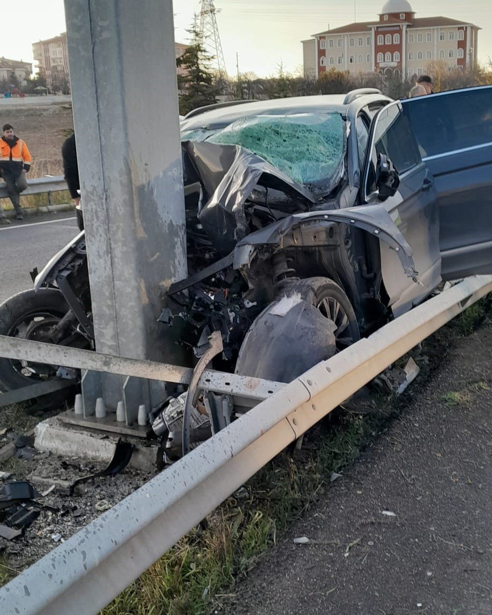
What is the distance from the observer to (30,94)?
217 feet

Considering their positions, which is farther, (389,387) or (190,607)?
(389,387)

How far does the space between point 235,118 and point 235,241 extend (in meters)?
1.60

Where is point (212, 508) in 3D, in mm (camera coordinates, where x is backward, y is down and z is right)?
(-2525, 714, -119)

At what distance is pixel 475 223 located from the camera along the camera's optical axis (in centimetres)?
578

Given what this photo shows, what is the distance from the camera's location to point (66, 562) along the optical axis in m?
1.82

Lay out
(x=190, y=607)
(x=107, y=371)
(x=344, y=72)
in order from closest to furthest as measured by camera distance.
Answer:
1. (x=190, y=607)
2. (x=107, y=371)
3. (x=344, y=72)

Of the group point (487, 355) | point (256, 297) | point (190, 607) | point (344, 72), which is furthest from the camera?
point (344, 72)

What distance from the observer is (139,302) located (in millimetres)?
4070

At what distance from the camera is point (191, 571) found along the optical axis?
2.82 metres

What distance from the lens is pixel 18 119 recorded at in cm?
5181

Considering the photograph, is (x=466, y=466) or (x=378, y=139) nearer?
(x=466, y=466)

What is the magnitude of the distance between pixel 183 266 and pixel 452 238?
2574 mm

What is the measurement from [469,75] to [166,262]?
41754mm

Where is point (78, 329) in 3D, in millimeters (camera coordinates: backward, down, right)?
(-4887, 149, -1152)

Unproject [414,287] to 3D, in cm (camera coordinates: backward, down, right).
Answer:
(-521, -15, 124)

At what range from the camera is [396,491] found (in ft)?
11.3

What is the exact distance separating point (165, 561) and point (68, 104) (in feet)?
153

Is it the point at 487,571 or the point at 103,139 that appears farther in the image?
the point at 103,139

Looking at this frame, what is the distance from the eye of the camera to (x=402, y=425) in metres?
4.19

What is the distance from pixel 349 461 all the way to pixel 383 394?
92cm

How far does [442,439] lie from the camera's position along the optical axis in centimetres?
400

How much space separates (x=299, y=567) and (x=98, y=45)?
2814mm
